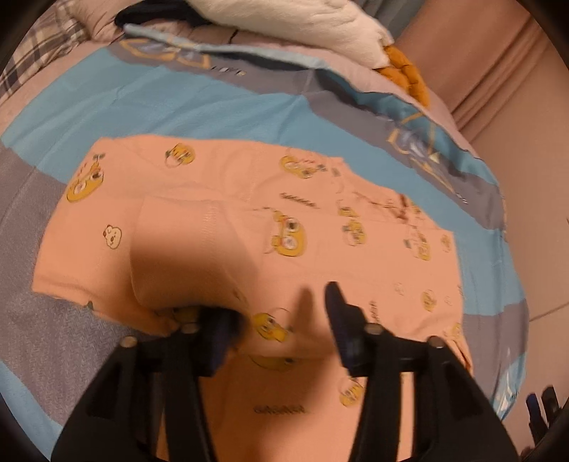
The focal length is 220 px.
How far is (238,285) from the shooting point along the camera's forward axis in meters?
0.103

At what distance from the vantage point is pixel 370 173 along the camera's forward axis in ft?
0.868

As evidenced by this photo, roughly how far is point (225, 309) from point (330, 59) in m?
0.473

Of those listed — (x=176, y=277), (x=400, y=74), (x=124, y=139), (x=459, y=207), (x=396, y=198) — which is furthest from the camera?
(x=400, y=74)

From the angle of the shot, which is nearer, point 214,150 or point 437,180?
point 214,150

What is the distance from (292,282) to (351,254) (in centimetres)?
6.3

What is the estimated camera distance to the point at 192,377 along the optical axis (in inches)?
2.07

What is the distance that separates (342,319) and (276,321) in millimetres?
56

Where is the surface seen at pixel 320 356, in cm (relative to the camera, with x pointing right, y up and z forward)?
(2.3, -8.3, 12.8)

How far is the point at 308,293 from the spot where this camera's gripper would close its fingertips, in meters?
0.025

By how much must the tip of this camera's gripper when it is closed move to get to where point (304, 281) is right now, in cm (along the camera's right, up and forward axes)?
(1.4, 0.0, 2.1)

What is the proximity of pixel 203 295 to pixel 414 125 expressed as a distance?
1.737 feet

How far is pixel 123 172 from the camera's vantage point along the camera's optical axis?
0.412 ft

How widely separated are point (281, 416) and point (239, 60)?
1.653 feet

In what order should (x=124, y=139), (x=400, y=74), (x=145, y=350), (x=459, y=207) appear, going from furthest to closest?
(x=400, y=74)
(x=459, y=207)
(x=124, y=139)
(x=145, y=350)

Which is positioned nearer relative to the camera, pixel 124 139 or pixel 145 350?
pixel 145 350

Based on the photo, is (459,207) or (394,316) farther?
(459,207)

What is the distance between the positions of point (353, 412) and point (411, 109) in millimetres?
529

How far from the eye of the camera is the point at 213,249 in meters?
0.099

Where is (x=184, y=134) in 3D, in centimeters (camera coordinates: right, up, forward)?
(-9.6, 9.2, 17.6)

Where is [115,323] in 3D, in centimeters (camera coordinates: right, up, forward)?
(-10.1, -5.5, 9.1)

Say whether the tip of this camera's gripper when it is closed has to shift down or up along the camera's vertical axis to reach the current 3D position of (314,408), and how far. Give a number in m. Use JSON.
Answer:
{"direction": "down", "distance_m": 0.080}

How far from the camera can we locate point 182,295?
0.089 meters

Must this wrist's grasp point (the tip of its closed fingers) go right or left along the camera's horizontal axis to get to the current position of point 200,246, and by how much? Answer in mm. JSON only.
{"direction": "left", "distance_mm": 40}

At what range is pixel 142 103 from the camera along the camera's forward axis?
0.593 feet

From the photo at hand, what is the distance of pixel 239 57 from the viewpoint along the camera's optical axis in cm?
31.7

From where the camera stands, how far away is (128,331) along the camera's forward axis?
0.303ft
